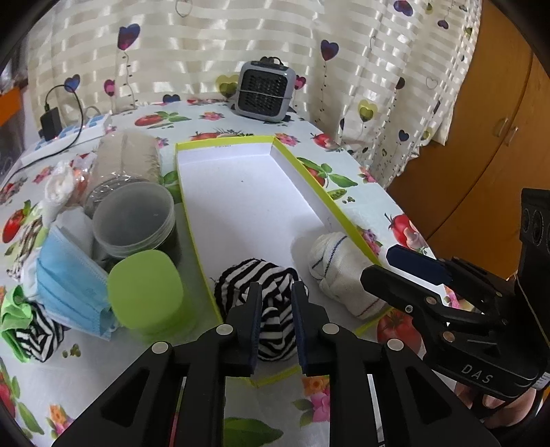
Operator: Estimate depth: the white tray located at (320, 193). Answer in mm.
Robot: Looks like 244 mm.
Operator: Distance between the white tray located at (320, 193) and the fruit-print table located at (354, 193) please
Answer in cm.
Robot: roughly 10.2 cm
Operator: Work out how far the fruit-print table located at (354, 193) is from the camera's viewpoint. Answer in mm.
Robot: I'd say 314 mm.
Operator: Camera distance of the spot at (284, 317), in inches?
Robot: That's 5.6 in.
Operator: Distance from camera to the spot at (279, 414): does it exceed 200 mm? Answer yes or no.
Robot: No
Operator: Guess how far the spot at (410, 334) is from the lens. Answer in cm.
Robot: Somewhere near 17.9 cm.
